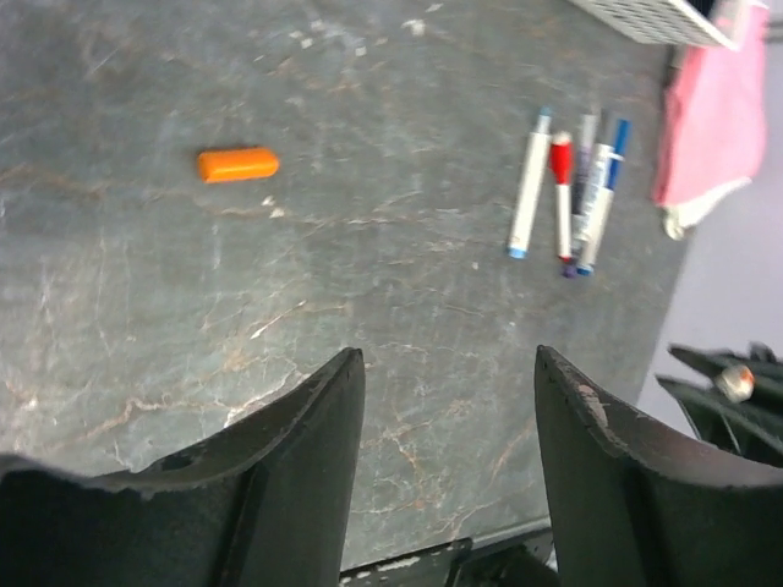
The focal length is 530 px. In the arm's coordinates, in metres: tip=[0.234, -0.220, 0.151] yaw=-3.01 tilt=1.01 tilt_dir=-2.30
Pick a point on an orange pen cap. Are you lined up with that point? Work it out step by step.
Orange pen cap: pixel (242, 164)
Where the gripper would land if lowered straight down: (208, 279)
Error right in the image ≈ 0.016 m
Error up in the image ≈ 0.048 m
Image right, in the arm's axes = (cos(yaw), sin(yaw)) = (cos(-3.01), sin(-3.01)) = (-0.991, -0.131)
Image up, in the arm's axes = (-sin(yaw), cos(yaw)) = (0.131, -0.991)
Move = error right × image right + error up × image up = 0.016 × (-0.991, -0.131) + 0.048 × (0.131, -0.991) = (-0.010, -0.050) m
Target = tip + move = (0.234, -0.220) + (-0.010, -0.050) = (0.224, -0.270) m
Distance to move = √((-0.010)² + (-0.050)²) = 0.051 m
Lined up (within 0.02 m)? 0.051 ≥ 0.02, so no
